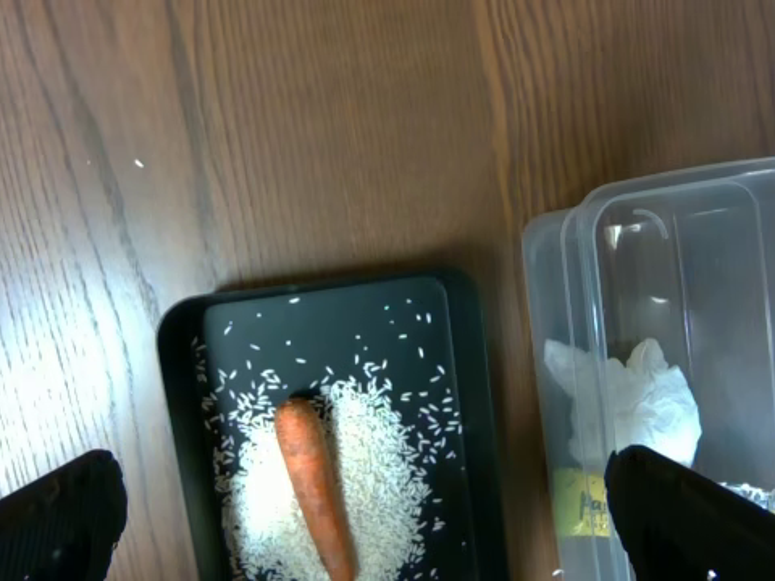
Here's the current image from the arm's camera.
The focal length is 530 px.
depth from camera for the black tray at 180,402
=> Roughly 0.321 meters.
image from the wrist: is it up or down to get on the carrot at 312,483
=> Down.
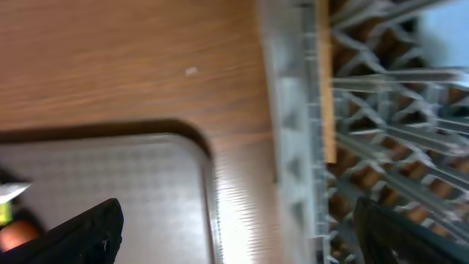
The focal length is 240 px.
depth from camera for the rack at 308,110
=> Roughly 0.153 meters.
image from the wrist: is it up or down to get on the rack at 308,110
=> Up.
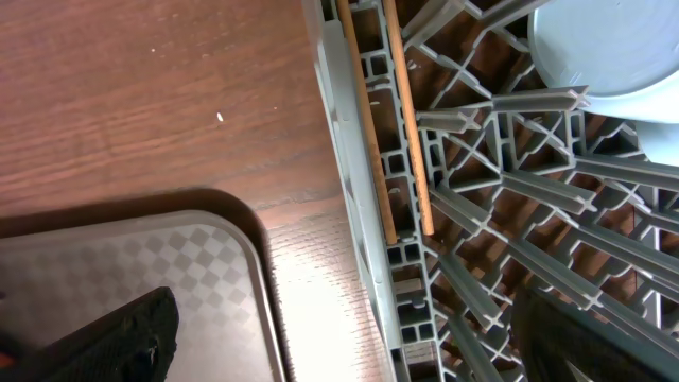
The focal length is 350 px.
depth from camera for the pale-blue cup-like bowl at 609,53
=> Roughly 0.158 meters.
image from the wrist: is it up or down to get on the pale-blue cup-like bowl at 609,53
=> Up.
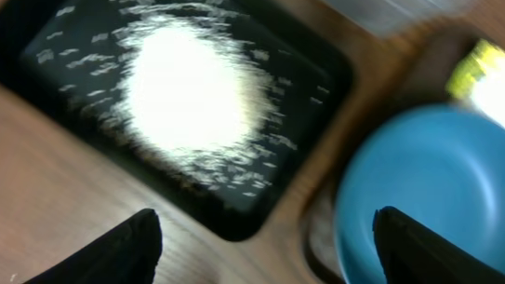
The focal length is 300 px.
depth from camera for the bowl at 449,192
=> Roughly 0.304 meters.
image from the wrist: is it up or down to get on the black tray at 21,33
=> Up.
